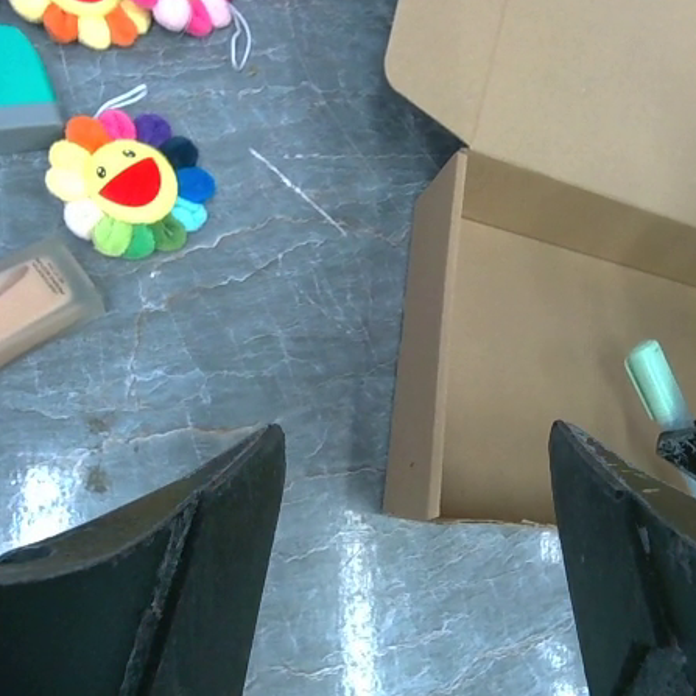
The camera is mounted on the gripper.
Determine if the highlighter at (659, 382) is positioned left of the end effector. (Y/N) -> N
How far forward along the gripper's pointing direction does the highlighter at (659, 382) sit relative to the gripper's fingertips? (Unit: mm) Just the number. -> 126
